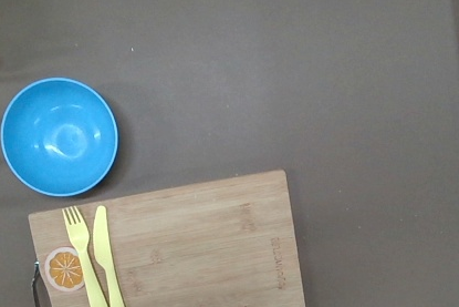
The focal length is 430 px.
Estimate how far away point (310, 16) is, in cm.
53.2
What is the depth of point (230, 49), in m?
0.54
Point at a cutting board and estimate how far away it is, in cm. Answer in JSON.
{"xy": [177, 274], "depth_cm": 55.1}
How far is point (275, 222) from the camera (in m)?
0.54
